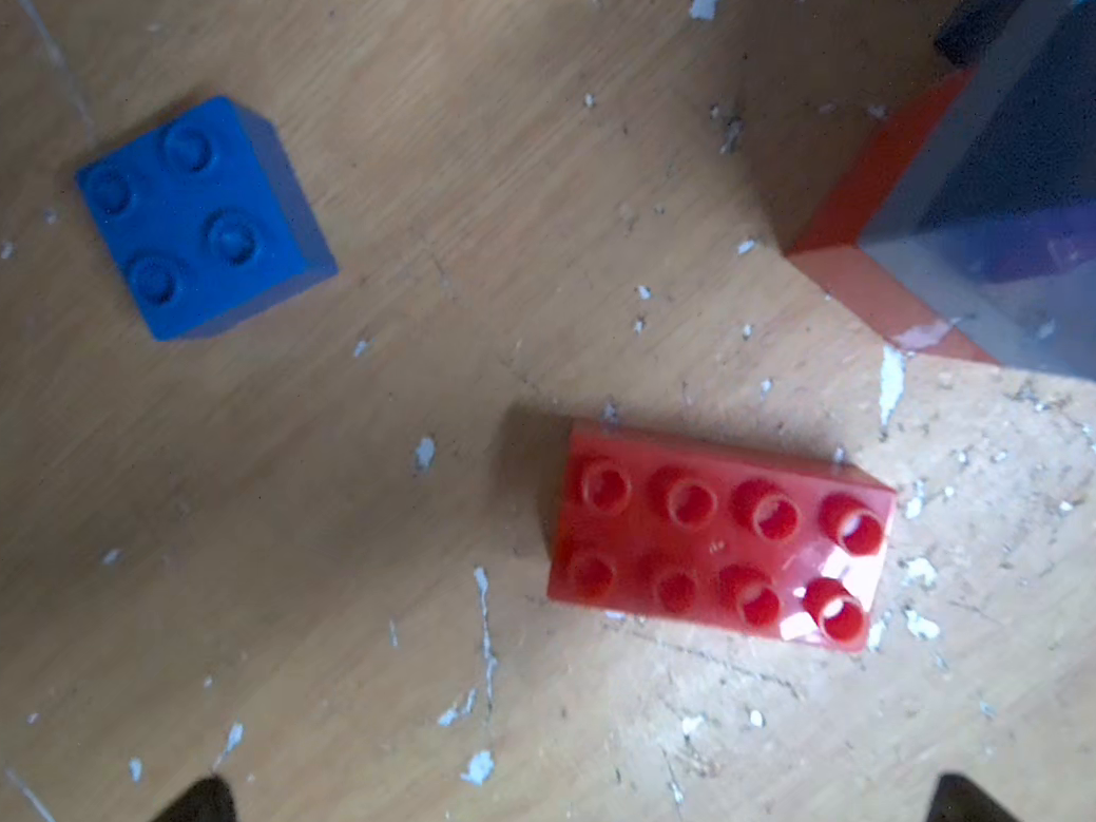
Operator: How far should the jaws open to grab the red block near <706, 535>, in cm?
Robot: A gripper closing on the red block near <706, 535> needs an opening of about 3.2 centimeters.
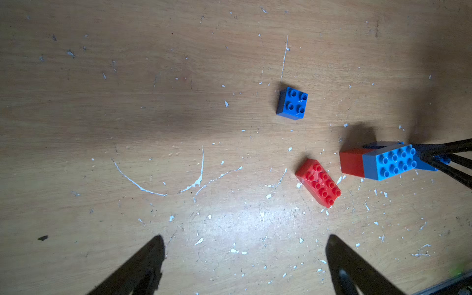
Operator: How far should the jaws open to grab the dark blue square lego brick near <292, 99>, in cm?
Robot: A gripper closing on the dark blue square lego brick near <292, 99> needs an opening of about 3.7 centimeters.
